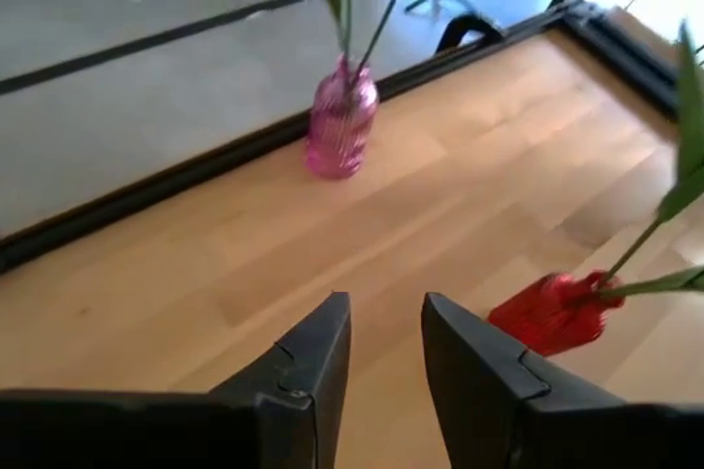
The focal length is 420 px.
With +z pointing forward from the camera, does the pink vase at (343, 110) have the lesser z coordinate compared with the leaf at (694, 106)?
no
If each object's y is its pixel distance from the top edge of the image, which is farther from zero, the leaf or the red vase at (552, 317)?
the red vase
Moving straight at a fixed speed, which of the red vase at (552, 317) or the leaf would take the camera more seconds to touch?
the red vase
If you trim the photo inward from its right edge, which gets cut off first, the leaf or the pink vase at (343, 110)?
the leaf
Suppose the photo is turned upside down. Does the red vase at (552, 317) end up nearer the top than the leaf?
yes
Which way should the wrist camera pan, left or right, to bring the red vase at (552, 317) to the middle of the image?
right
